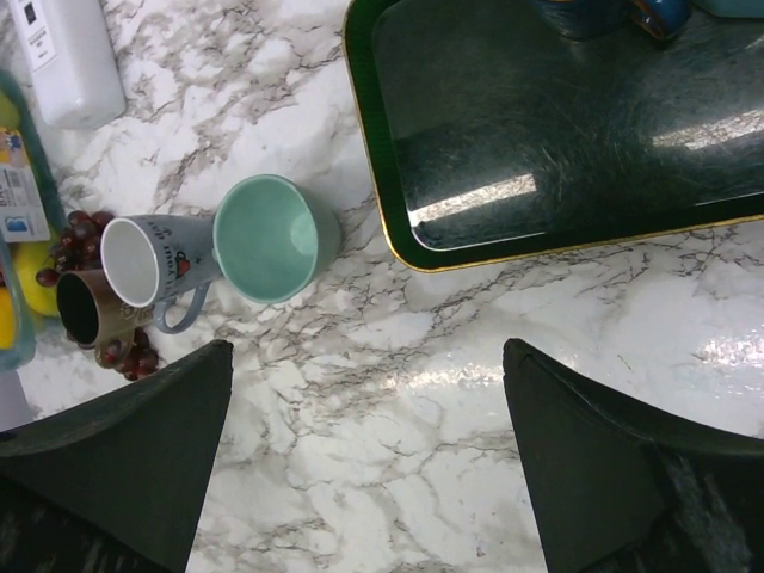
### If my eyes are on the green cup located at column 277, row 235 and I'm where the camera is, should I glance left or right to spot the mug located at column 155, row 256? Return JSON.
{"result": "left"}

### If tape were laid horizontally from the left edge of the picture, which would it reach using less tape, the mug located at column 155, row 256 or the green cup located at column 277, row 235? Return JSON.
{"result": "the mug"}

